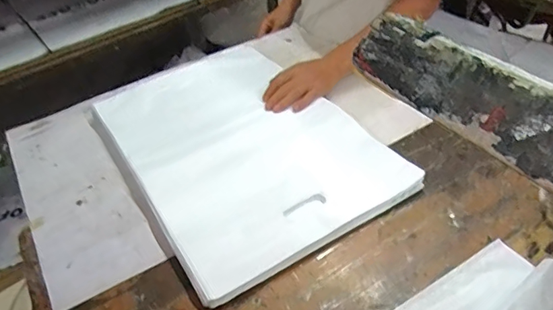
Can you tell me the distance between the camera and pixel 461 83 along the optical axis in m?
0.207

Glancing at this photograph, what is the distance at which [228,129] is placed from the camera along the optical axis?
788 mm

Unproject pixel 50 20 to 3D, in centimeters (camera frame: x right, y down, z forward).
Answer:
(-75.4, -44.9, 150.2)

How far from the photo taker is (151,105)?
858 millimetres

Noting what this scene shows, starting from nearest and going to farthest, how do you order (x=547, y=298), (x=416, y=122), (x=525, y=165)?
1. (x=525, y=165)
2. (x=547, y=298)
3. (x=416, y=122)

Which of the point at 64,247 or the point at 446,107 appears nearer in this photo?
the point at 446,107

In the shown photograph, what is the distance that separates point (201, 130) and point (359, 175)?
27.6cm

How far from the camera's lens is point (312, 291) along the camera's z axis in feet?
1.947

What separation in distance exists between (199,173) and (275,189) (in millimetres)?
120

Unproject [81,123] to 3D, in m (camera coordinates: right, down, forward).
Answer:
(-0.370, -0.060, 0.863)

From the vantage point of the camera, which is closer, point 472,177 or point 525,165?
point 525,165

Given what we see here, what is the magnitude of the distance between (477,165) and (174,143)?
0.478m

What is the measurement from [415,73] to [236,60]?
2.481ft

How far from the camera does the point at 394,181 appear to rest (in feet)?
2.265

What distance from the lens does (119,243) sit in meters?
0.658

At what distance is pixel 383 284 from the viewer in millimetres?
595

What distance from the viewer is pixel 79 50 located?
4.535 ft

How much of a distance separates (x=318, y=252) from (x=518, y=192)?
0.308 metres

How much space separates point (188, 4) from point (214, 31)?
0.170 meters

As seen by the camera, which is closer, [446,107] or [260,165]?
[446,107]

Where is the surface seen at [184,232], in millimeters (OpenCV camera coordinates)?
(-124, 104, 623)

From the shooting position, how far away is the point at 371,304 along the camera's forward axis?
1.891ft

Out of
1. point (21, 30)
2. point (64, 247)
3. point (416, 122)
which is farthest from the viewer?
point (21, 30)
